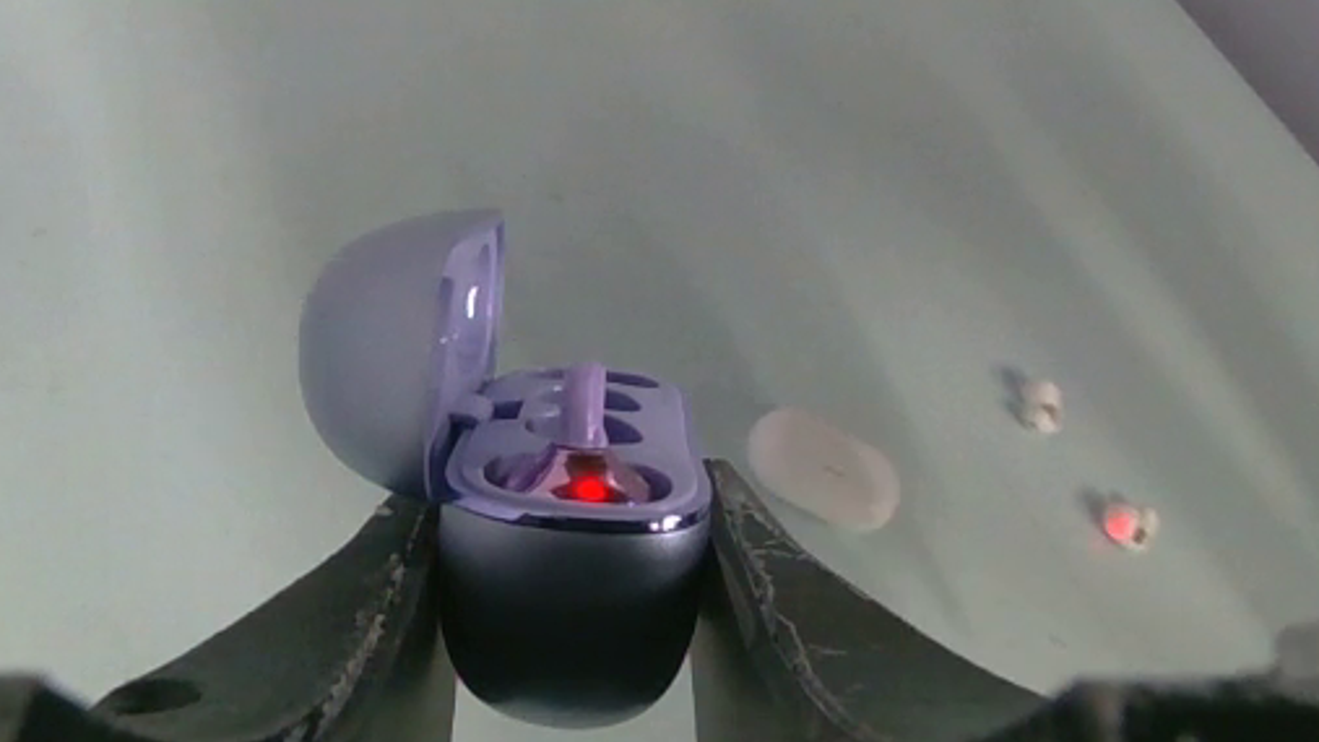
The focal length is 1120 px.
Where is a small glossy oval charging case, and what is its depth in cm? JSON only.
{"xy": [552, 459], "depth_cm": 11.0}
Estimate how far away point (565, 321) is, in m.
0.481
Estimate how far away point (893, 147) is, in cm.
62.1
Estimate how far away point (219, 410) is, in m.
0.407
